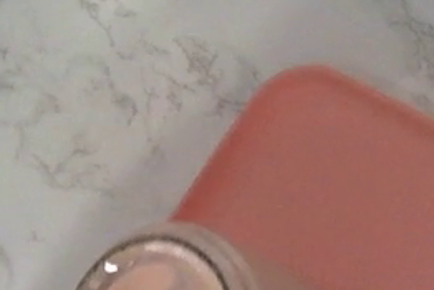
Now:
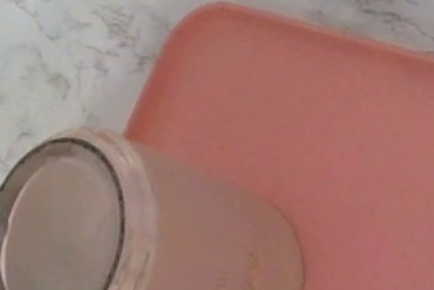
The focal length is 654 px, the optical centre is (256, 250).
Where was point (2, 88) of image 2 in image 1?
[60, 97]
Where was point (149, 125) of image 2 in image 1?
[224, 178]
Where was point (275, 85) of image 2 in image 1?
[368, 163]
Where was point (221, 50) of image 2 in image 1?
[312, 113]
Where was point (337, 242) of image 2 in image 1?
out of view
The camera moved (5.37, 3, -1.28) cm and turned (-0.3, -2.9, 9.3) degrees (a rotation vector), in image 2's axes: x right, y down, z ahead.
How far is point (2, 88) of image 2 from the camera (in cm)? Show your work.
In image 1: (60, 97)
Lens distortion: small
With the camera's turn undone = (60, 97) rotated by (0.3, 2.9, -9.3) degrees = (73, 126)
Disparity in x = 73 - 2 = 71 px
Pixels from centre = 73 - 256 = -183 px
Depth = (focal length * move right - pixels from centre * move ahead) / disparity = (654 * 5.37 - (-183) * (-1.28)) / 71 = (3511.98 - 234.24) / 71 = 3277.74 / 71 = 46.2 cm
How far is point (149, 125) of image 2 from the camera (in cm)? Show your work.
In image 1: (224, 178)
Lens distortion: small
With the camera's turn undone = (224, 178) rotated by (0.3, 2.9, -9.3) degrees = (245, 178)
Disparity in x = 245 - 149 = 96 px
Pixels from centre = 245 - 256 = -11 px
Depth = (focal length * move right - pixels from centre * move ahead) / disparity = (654 * 5.37 - (-11) * (-1.28)) / 96 = (3511.98 - 14.08) / 96 = 3497.9 / 96 = 36.4 cm
